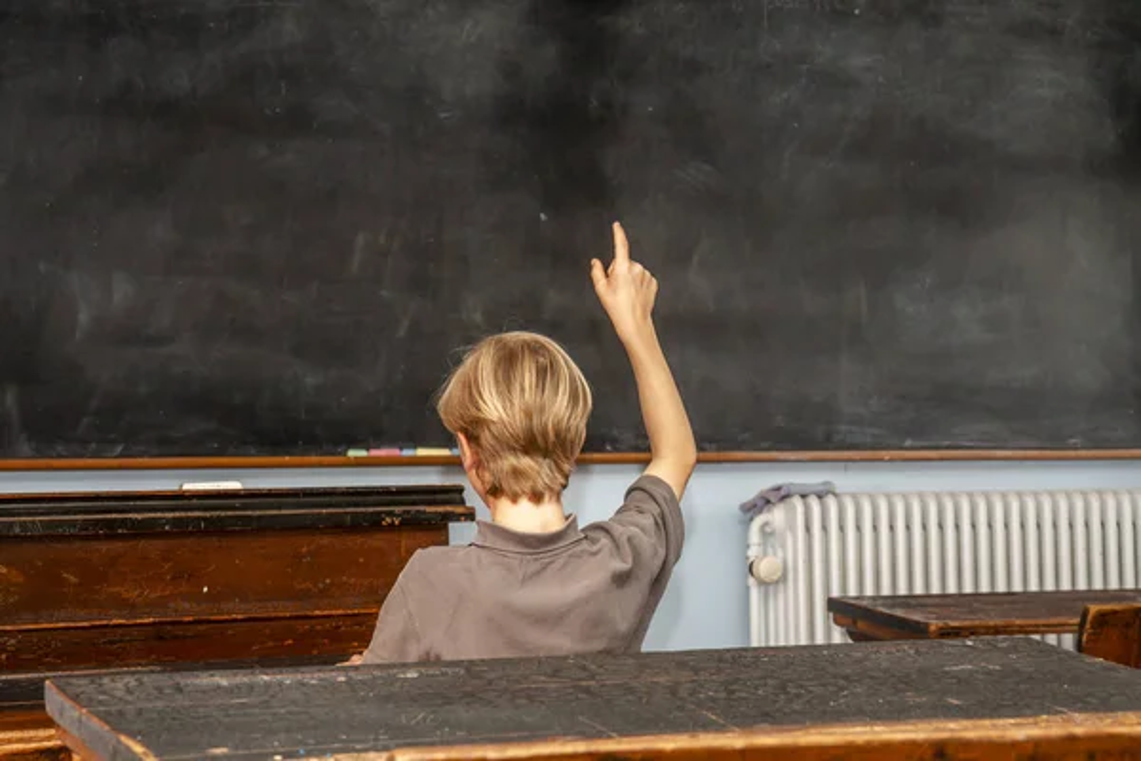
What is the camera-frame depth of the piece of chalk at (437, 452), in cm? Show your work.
Edge pixels: (415, 452), (453, 452)
Physical size across the line of sight ≈ 10.3 cm
Apparent size = 453 - 415 = 38 px
Focal length ≈ 1400 px
Distance = focal length · physical size / apparent size = 1400 · 10.3 / 38 = 379.5 cm
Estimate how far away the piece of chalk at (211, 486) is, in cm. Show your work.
Edge pixels: (180, 486), (243, 485)
Physical size across the line of sight ≈ 15.2 cm
Apparent size = √((243 - 180)² + (486 - 485)²) = 63 px
Distance = focal length · physical size / apparent size = 1400 · 15.2 / 63 = 337.8 cm
